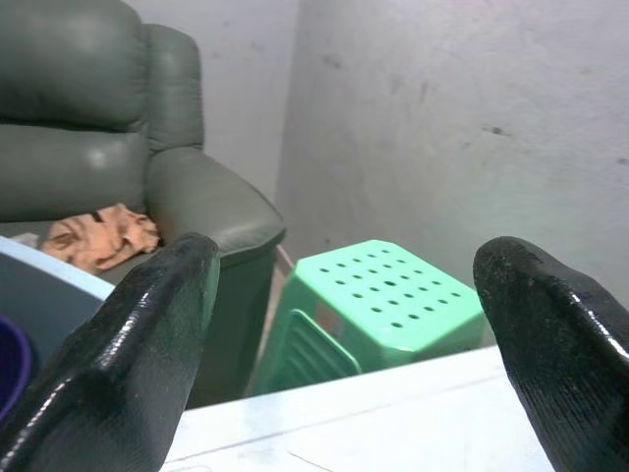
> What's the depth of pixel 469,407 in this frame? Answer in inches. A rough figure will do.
10 in
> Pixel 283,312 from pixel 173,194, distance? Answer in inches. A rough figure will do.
18 in
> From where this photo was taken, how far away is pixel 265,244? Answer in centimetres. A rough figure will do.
81 cm
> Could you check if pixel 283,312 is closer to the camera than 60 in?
yes
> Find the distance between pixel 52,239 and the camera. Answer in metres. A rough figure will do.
0.86 m
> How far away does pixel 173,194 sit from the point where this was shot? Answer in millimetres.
941 mm
